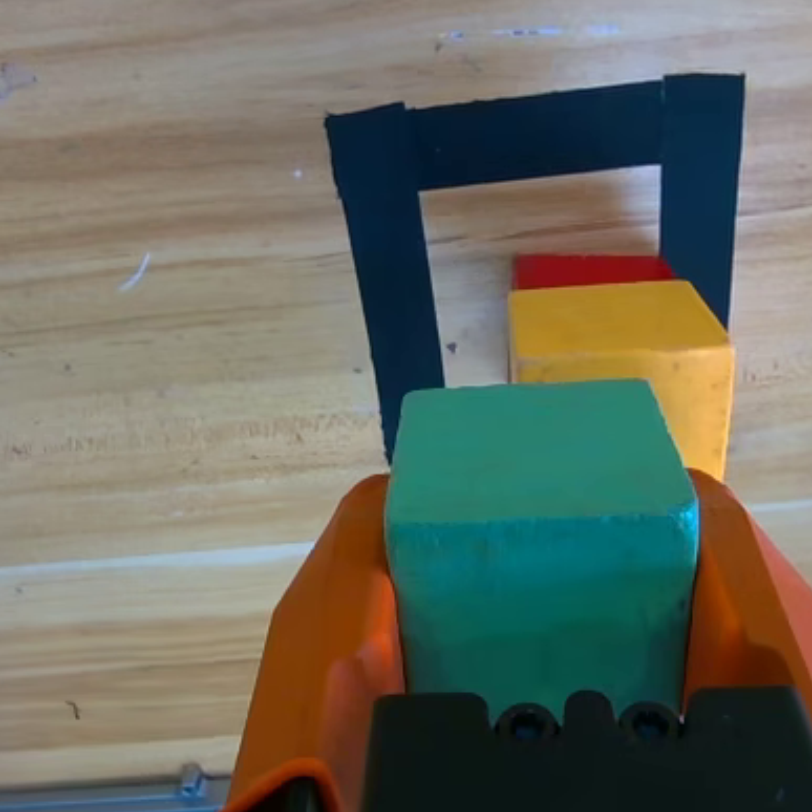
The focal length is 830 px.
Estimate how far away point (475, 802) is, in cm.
6.8
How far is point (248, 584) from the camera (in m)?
0.282
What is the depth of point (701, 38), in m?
0.194
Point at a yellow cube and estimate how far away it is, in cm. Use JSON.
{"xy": [653, 332], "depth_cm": 15.8}
